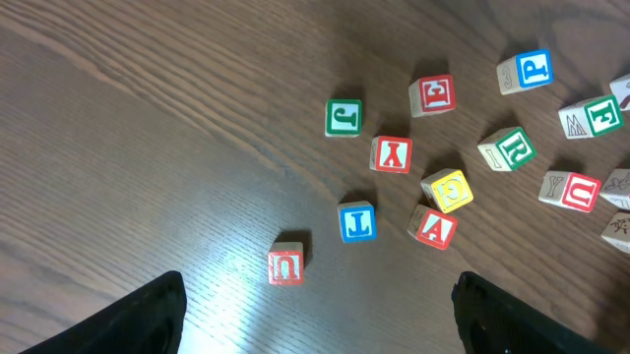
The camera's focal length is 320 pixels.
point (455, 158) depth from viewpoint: 30.9 cm
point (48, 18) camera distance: 29.7 cm
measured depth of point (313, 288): 31.6 cm
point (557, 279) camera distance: 31.9 cm
